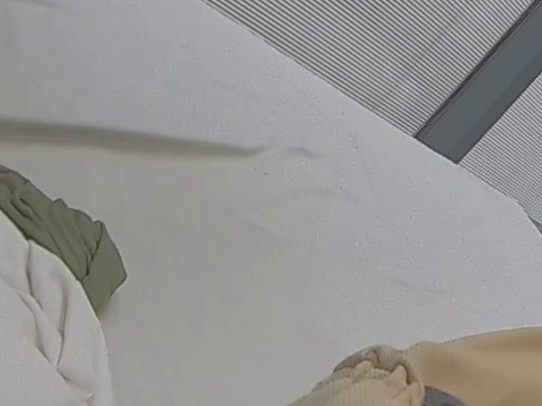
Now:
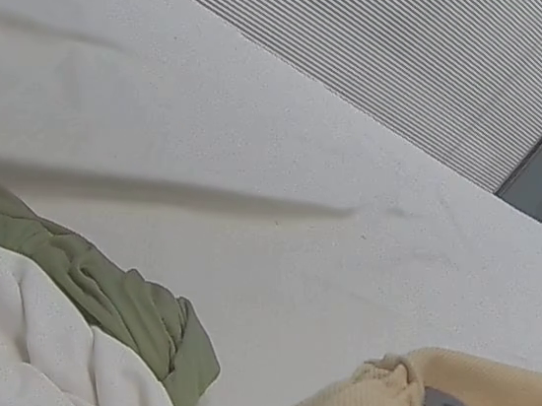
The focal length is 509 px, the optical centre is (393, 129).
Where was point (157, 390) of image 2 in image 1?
[75, 286]
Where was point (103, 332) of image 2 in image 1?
[36, 244]
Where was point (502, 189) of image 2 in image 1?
[423, 130]
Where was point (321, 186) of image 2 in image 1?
[237, 121]
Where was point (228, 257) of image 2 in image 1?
[143, 185]
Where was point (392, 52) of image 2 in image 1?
out of view
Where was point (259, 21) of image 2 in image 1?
out of view
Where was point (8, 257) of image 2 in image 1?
out of view
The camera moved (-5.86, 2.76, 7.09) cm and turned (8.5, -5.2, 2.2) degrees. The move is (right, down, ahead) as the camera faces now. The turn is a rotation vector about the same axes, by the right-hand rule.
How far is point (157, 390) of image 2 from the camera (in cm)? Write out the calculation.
Same point in image 1: (75, 286)
Lens distortion: too large to triangulate
Depth ≈ 19.0 cm
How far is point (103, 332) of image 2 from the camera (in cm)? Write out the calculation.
Same point in image 1: (36, 244)
Lens distortion: too large to triangulate
Depth ≈ 19.8 cm
